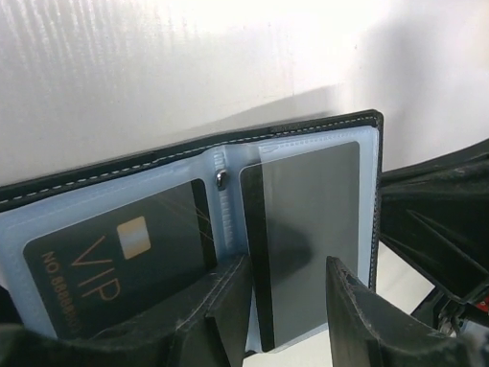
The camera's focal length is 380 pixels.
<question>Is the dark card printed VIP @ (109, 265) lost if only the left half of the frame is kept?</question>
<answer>no</answer>
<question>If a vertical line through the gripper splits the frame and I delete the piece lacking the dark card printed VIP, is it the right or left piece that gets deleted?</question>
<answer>right</answer>
